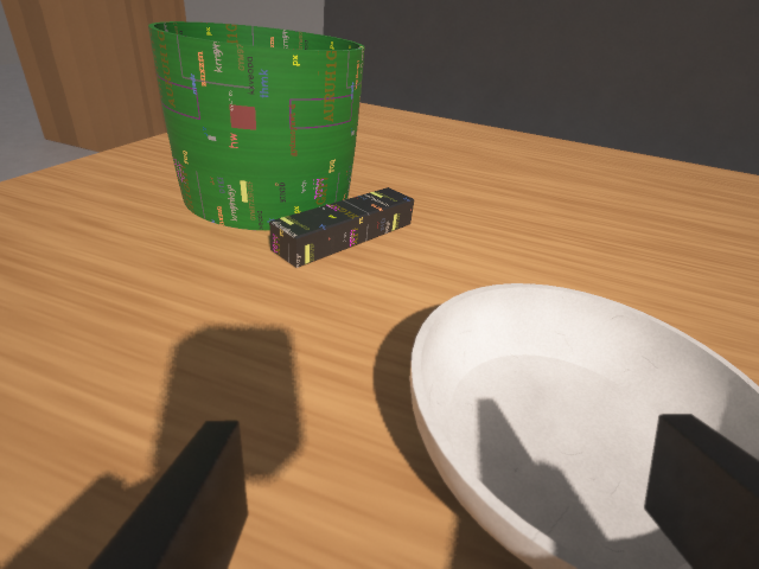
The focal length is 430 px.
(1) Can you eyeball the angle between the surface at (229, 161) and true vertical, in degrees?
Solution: About 2°
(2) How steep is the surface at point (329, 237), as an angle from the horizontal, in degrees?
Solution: About 90°
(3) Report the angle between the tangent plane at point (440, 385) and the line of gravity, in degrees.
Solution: About 45°
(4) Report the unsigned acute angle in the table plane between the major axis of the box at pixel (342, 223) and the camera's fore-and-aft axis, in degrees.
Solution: About 40°
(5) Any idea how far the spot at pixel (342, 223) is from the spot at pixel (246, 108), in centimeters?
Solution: About 6.5 cm
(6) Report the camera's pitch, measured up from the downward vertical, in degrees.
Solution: About 57°
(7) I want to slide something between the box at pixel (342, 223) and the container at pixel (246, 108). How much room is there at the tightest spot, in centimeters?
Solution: About 0.9 cm
